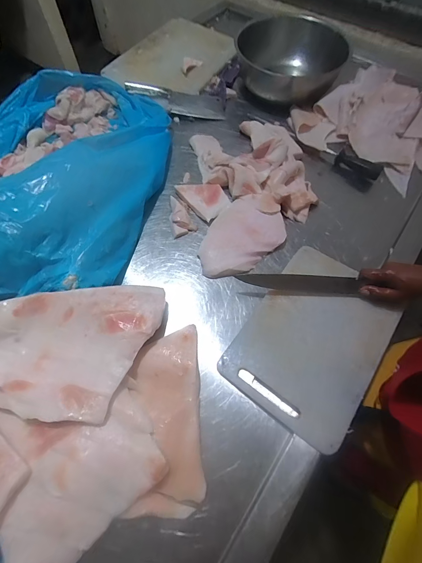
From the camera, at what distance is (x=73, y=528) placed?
38.9cm

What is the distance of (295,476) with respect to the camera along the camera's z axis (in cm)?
44.0

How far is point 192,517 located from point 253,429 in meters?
0.155

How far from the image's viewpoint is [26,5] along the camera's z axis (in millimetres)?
1618

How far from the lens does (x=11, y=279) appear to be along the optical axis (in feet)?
1.628

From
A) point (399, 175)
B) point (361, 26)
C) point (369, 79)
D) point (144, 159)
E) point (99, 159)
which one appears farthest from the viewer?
point (361, 26)

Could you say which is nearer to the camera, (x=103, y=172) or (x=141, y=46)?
(x=103, y=172)

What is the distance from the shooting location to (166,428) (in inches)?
18.03

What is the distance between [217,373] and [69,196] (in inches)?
17.26

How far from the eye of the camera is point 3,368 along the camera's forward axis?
455 millimetres

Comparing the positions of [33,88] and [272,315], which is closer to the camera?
[272,315]

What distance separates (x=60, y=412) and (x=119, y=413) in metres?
0.087

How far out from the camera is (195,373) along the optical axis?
505 millimetres

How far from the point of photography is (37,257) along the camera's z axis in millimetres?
499

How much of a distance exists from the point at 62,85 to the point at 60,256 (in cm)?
60.4

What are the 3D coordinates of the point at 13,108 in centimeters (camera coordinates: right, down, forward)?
(-53.7, -46.9, 76.1)

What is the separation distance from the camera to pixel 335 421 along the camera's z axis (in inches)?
18.24

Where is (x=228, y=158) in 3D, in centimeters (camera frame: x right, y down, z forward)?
(4.3, -30.7, 70.0)

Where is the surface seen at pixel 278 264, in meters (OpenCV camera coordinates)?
(0.152, -0.039, 0.631)

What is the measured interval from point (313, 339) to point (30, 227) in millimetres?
548

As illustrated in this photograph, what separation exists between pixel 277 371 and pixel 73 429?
34.8 cm

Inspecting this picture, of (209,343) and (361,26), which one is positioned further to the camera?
(361,26)

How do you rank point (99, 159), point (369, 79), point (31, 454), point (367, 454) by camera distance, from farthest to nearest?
point (369, 79) → point (99, 159) → point (367, 454) → point (31, 454)
